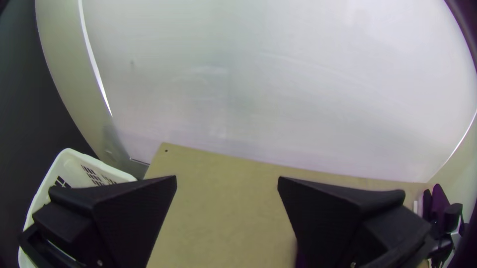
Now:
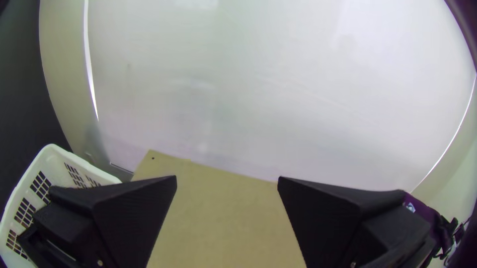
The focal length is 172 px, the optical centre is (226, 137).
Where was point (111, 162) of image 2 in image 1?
[131, 157]
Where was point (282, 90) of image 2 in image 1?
[295, 67]
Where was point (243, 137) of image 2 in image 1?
[259, 121]
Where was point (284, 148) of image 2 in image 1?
[304, 130]
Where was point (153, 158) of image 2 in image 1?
[166, 150]
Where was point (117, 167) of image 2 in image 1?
[137, 162]
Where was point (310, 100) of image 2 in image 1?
[327, 76]
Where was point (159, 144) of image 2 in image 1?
[175, 135]
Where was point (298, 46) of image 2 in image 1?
[306, 19]
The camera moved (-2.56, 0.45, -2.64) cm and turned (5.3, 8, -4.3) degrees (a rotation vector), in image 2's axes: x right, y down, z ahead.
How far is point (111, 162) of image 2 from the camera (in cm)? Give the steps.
In image 1: (131, 157)
Lens distortion: too large to triangulate
Depth ~ 79.8 cm
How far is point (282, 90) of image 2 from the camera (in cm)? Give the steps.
In image 1: (295, 67)
Lens distortion: too large to triangulate
Depth ~ 41.2 cm
